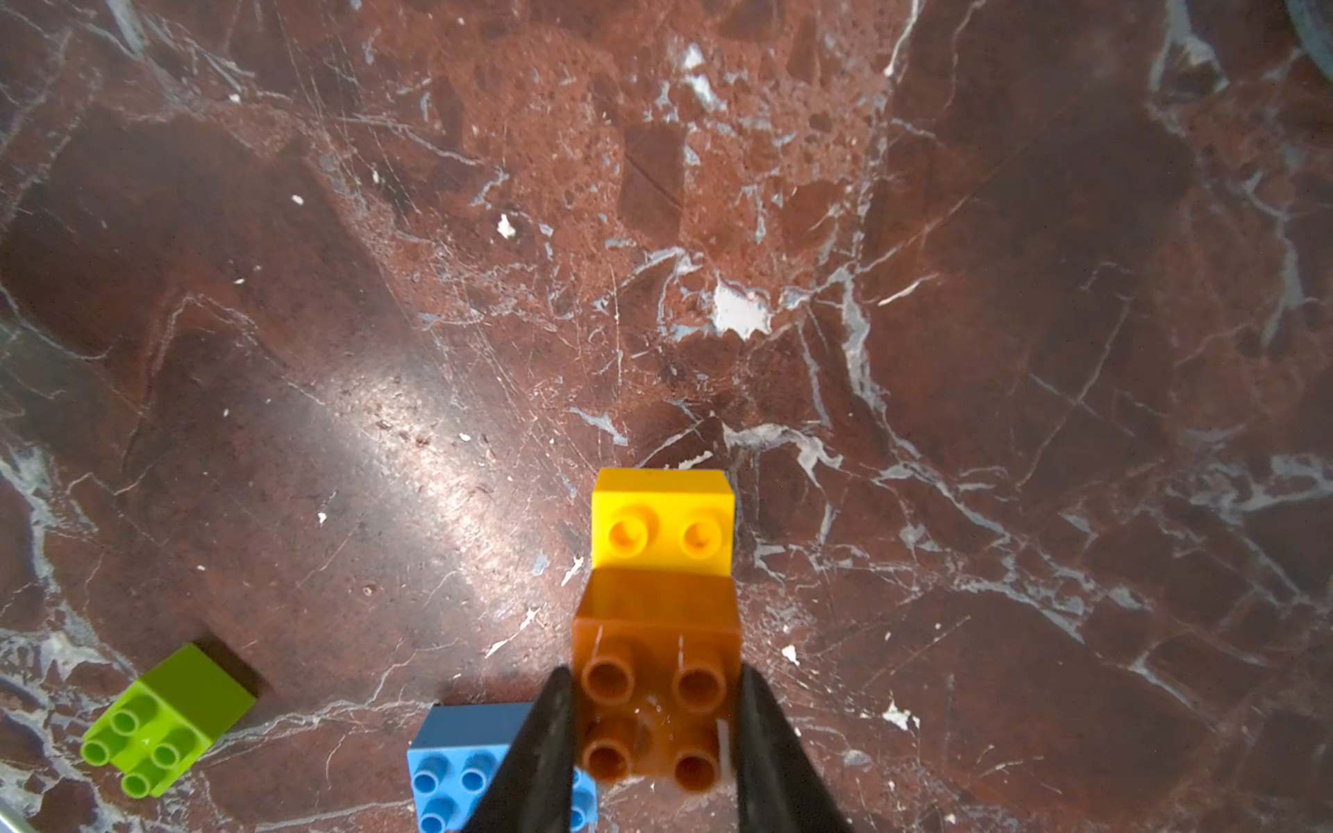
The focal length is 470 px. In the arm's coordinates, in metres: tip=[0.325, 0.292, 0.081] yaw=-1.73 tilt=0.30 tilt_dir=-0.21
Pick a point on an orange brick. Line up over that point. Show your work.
Orange brick: at (657, 620)
Spot straight below the gripper: (654, 686)
Offset right in the image ~ 0.000 m
Offset up in the image ~ 0.016 m
Image right, in the arm's axes = (cos(yaw), sin(yaw)) = (cos(-1.73), sin(-1.73)) = (-0.159, -0.987)
Image up, in the arm's axes = (-sin(yaw), cos(yaw)) = (0.987, -0.159)
Move = offset right * image right + offset up * image up = 0.000 * (-0.159, -0.987) + 0.016 * (0.987, -0.159) = (0.016, -0.003) m
Goal = tip + move = (0.325, 0.292) + (0.016, -0.003) = (0.341, 0.289) m
Length of the move = sqrt(0.016**2 + (-0.003)**2) = 0.016 m
Already lined up (within 0.02 m)? 0.016 < 0.02, so yes
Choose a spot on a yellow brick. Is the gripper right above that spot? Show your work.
Yellow brick: at (661, 520)
Spot straight below the gripper: (654, 686)
Offset right in the image ~ 0.002 m
Offset up in the image ~ 0.027 m
Image right, in the arm's axes = (cos(yaw), sin(yaw)) = (cos(-1.73), sin(-1.73)) = (-0.159, -0.987)
Image up, in the arm's axes = (-sin(yaw), cos(yaw)) = (0.987, -0.159)
Move = offset right * image right + offset up * image up = 0.002 * (-0.159, -0.987) + 0.027 * (0.987, -0.159) = (0.026, -0.006) m
Goal = tip + move = (0.325, 0.292) + (0.026, -0.006) = (0.351, 0.286) m
Length of the move = sqrt(0.026**2 + (-0.006)**2) = 0.027 m
Lined up (within 0.02 m)? 0.027 >= 0.02, so no
